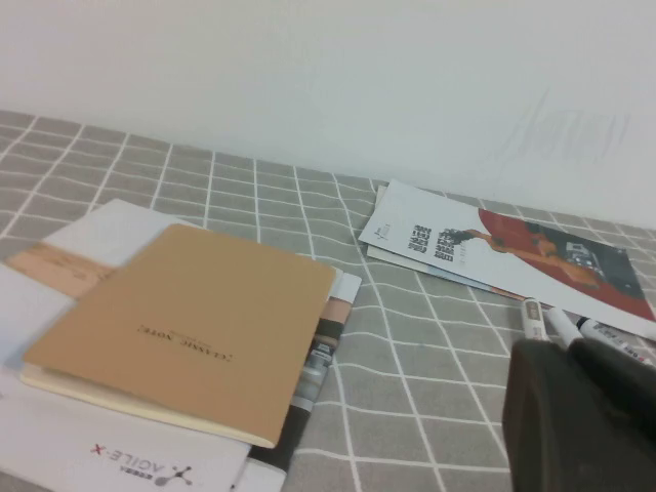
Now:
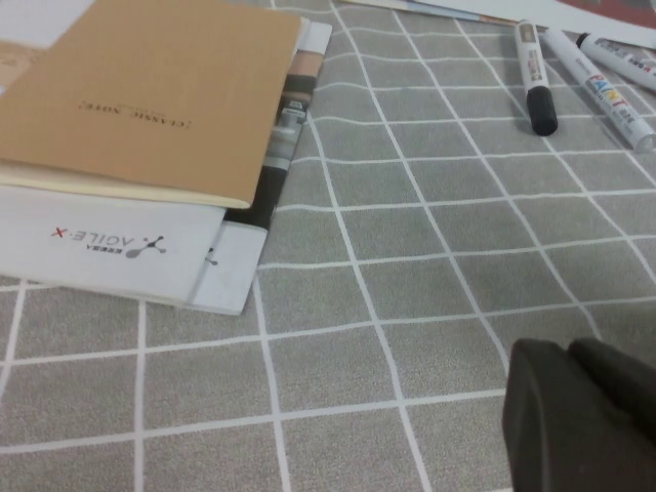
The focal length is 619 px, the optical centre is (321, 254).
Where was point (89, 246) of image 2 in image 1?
[123, 468]
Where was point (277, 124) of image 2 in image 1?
[305, 365]
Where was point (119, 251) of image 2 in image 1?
[149, 477]
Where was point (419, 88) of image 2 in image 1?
[434, 347]
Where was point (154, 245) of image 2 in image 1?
[181, 475]
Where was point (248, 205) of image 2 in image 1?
[273, 445]
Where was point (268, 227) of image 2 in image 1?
[287, 469]
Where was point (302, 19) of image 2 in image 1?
[337, 270]
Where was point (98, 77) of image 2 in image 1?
[158, 303]
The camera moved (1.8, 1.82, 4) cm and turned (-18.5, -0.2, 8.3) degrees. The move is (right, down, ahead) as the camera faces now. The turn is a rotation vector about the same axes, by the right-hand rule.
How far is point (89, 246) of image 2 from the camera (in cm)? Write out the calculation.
Same point in image 1: (123, 468)
Lens distortion: small
Without the rotation = (123, 468) rotated by (18.5, 0.2, -8.3) degrees = (154, 285)
Parallax in x = 154 − 89 = 65 px
Pixels from centre = 154 − 321 = -167 px
Depth = (focal length × move right − pixels from centre × move ahead) / parallax = (619 × 1.8 − (-167) × 4) / 65 = (1114.2 − (-668)) / 65 = 1782.2 / 65 = 27.4 cm
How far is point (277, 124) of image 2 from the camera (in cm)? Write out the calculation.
Same point in image 1: (305, 365)
Lens distortion: small
Without the rotation = (305, 365) rotated by (18.5, 0.2, -8.3) degrees = (309, 165)
Parallax in y = 165 − 124 = 41 px
Pixels from centre = 165 − 254 = -89 px
Depth = (focal length × move down − pixels from centre × move ahead) / parallax = (619 × 1.82 − (-89) × 4) / 41 = (1126.58 − (-356)) / 41 = 1482.58 / 41 = 36.2 cm
